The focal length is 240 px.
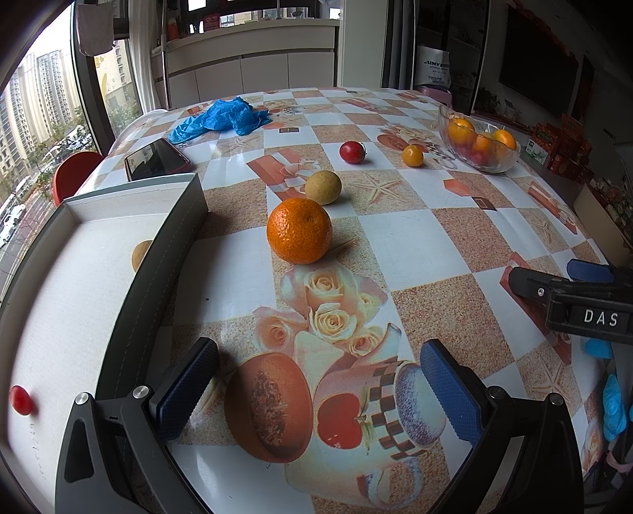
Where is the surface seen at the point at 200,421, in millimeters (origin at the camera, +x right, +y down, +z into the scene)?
(-56, 71, 90)

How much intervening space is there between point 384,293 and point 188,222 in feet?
0.44

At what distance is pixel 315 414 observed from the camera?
0.10m

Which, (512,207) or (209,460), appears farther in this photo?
(512,207)

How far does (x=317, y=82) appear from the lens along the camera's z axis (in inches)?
47.73

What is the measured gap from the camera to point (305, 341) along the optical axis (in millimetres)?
118

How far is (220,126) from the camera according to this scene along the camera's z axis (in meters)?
0.28

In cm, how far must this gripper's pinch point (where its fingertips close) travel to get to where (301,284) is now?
3.0

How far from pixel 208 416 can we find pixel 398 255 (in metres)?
0.14

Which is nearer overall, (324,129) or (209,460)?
(209,460)

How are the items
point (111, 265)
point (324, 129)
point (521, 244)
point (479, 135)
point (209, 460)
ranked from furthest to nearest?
point (324, 129) > point (479, 135) > point (521, 244) > point (111, 265) > point (209, 460)

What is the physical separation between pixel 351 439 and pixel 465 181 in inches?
10.23

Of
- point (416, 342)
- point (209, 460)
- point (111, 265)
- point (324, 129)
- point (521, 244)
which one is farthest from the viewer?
point (324, 129)

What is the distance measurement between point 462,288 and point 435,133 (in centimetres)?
30.2

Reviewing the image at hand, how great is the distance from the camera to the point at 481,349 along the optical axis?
111mm

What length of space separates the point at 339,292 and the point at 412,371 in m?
0.06

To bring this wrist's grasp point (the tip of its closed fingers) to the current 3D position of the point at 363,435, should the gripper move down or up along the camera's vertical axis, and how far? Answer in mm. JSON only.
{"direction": "down", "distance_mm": 38}

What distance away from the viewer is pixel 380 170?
219 mm

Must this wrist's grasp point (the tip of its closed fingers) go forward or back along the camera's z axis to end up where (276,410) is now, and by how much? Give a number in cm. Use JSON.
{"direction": "back", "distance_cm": 3.4}

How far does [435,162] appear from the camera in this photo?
240 millimetres

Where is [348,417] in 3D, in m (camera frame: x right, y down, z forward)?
(0.013, 0.066, 0.095)

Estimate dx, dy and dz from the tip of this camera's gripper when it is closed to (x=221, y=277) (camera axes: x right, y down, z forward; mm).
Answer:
(-59, -31, 10)

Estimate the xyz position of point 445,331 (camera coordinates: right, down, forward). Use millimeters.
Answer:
(70, 34, 120)

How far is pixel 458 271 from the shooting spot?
144mm

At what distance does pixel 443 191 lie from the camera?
202mm

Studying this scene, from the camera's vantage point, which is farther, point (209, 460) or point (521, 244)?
point (521, 244)

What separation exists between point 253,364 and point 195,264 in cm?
7.9
